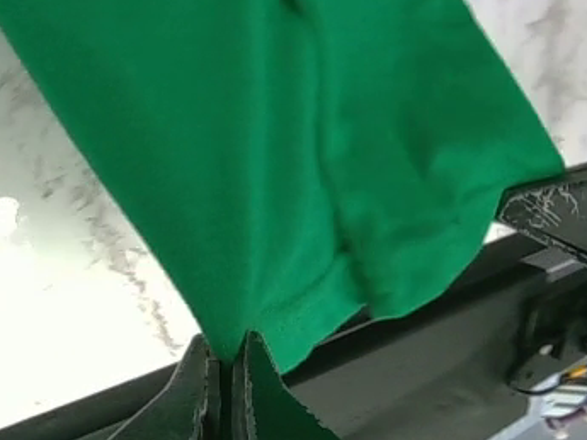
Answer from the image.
Estimate how far the spot at pixel (302,26) lies from the spot at pixel (33,179) in the physical scene.

10.0 cm.

Find the real distance, not the image one, between the spot at pixel (48,189) and the spot at pixel (387,291).

12.0 cm.

How far is the spot at pixel (33,179) from me, looking through this camera?

19.1 cm.

How far is the spot at pixel (387,291) from where the picture was taken?

24.0 cm.

Which one is more distant from the lens: the spot at pixel (302,26) or the spot at pixel (48,189)?

The spot at pixel (302,26).

